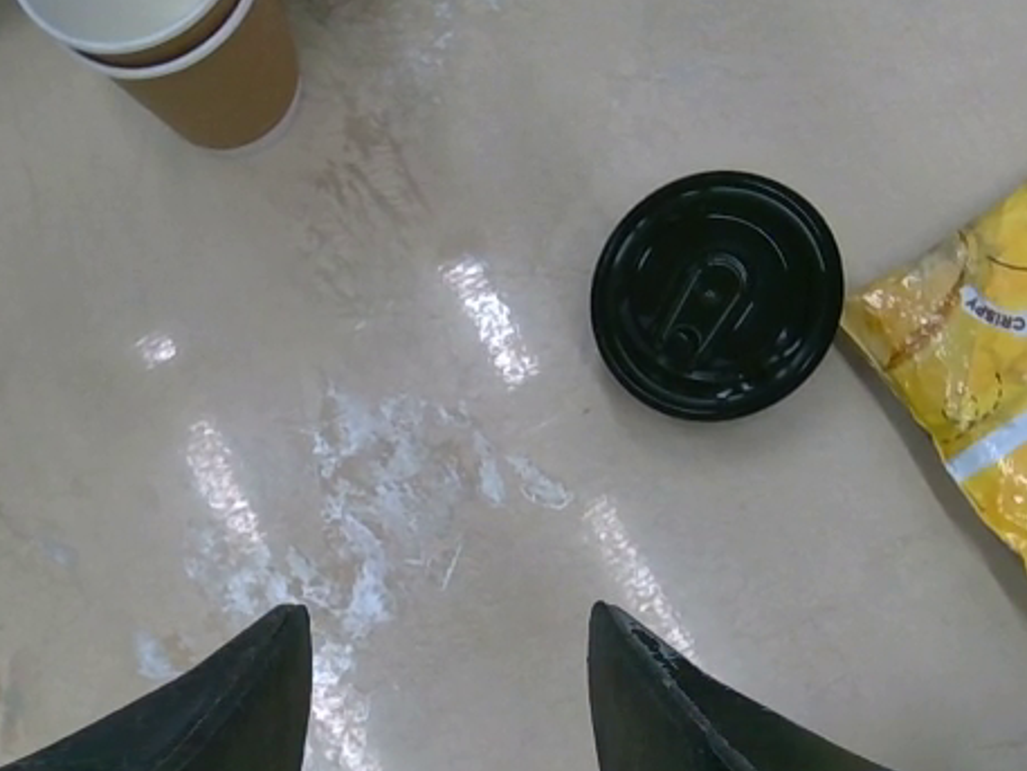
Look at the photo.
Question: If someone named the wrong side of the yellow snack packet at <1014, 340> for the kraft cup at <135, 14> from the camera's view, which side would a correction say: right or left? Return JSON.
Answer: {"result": "left"}

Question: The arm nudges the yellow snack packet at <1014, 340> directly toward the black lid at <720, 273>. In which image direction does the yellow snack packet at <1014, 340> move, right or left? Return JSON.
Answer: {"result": "left"}

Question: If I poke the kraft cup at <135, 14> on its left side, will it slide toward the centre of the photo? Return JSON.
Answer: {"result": "yes"}

